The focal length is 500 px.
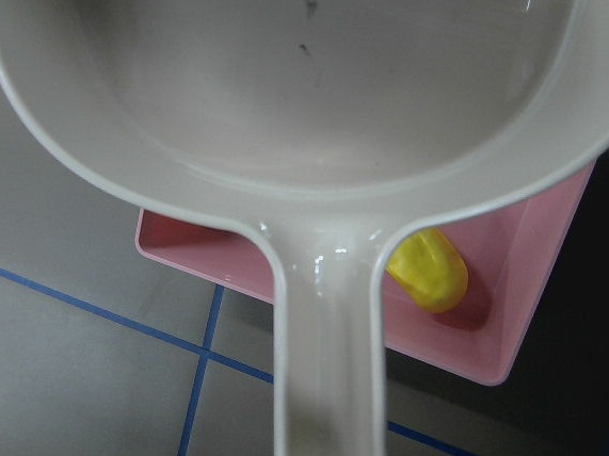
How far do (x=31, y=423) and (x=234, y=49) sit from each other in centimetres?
63.6

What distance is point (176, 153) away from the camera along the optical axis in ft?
0.593

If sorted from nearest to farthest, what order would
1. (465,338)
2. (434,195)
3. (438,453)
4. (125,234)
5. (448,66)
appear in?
1. (434,195)
2. (448,66)
3. (465,338)
4. (438,453)
5. (125,234)

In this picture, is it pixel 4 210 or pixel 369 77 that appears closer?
pixel 369 77

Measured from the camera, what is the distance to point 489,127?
0.178 m

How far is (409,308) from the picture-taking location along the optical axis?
453 mm

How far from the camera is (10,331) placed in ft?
2.021

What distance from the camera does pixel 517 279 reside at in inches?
16.30

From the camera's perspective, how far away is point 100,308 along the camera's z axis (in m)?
0.575

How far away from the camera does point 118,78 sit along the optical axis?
184 mm

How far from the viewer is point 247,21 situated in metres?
0.187

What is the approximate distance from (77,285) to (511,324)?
0.468 meters

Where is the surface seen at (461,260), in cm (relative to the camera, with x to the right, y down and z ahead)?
(13.3, 2.8, 42.7)

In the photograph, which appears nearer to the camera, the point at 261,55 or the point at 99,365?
the point at 261,55

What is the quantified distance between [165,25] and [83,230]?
0.434 meters

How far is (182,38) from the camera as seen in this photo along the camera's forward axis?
18.8 cm

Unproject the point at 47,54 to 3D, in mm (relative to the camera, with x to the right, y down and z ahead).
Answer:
(-87, -59, 165)

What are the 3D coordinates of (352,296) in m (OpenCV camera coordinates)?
(0.013, 0.018, 0.134)

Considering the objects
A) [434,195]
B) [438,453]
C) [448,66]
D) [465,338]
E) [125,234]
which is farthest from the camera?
[125,234]

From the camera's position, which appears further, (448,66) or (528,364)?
(528,364)

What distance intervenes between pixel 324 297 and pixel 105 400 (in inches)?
21.86

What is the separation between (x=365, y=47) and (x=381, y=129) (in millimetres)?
32

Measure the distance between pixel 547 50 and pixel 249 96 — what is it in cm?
11.0
